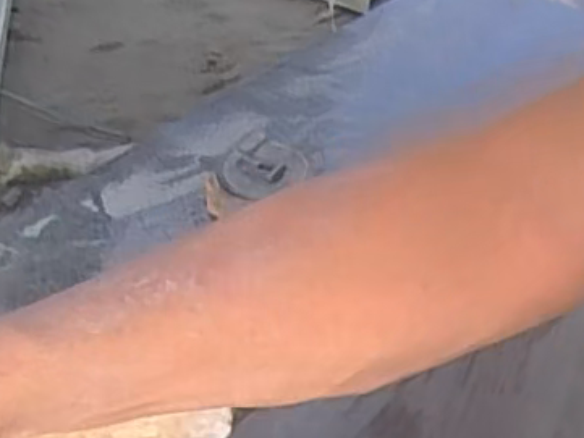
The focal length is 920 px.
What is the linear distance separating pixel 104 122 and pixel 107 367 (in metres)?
0.652

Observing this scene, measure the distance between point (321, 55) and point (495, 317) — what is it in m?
0.516

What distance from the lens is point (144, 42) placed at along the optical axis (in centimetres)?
106.7

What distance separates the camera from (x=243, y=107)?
2.479ft

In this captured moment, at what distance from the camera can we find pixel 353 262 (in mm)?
327

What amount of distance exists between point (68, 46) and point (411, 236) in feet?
2.656

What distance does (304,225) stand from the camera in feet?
1.089

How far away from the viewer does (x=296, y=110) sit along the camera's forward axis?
75.6 centimetres

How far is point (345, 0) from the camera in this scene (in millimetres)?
1122

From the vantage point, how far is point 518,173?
31.5cm

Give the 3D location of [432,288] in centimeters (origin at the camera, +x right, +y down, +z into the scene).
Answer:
(5.1, 2.5, 33.1)

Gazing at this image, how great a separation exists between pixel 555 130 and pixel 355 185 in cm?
7.3

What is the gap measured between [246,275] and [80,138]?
0.652 meters

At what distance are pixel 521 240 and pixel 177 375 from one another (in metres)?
0.133

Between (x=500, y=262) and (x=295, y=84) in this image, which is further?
(x=295, y=84)

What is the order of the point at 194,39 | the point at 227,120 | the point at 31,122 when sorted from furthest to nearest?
1. the point at 194,39
2. the point at 31,122
3. the point at 227,120

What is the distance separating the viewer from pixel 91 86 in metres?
1.009

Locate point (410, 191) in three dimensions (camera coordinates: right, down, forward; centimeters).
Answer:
(4.2, -1.0, 32.6)

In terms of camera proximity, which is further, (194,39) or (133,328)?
(194,39)

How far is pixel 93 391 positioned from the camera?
332 mm

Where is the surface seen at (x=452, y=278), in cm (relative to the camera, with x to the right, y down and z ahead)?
(5.8, 2.2, 33.1)

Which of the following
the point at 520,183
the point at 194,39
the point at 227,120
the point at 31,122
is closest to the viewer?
the point at 520,183
